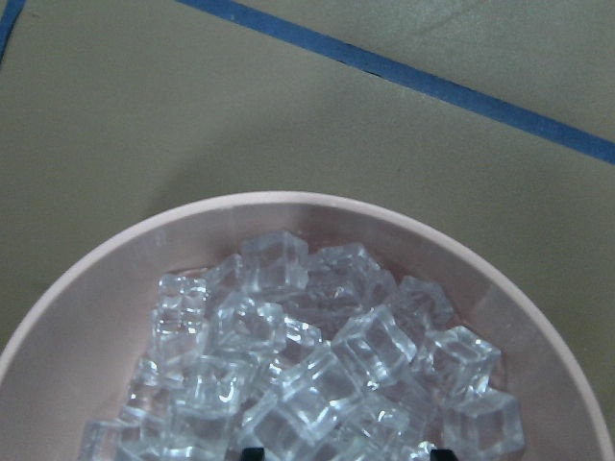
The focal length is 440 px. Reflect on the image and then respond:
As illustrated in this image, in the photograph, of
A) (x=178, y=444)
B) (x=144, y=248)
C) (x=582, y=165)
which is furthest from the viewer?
(x=582, y=165)

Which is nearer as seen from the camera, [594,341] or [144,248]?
[144,248]

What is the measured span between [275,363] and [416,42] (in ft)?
0.56

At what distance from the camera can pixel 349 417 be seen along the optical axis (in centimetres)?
16.8

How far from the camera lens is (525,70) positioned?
22.1 centimetres

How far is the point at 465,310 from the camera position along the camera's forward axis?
17.1cm

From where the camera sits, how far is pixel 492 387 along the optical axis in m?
0.17

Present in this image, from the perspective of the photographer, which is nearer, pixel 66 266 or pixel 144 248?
pixel 144 248

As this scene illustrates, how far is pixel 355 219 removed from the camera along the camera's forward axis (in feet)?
0.46

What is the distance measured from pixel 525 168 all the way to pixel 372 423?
14.4cm

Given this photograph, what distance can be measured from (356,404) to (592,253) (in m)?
0.14

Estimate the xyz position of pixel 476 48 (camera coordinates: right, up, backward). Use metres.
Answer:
(0.084, 0.091, -0.223)

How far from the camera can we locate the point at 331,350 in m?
0.17

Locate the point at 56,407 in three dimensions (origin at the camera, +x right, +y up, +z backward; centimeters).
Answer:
(-9.5, -6.7, -16.6)

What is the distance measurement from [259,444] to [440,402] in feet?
0.23

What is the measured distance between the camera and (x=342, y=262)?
17.9 centimetres

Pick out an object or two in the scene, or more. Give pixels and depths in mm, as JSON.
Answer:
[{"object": "ice", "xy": [317, 364], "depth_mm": 170}, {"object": "pink bowl", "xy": [288, 204], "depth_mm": 133}]

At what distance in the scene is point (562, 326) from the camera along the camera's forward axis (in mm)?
223
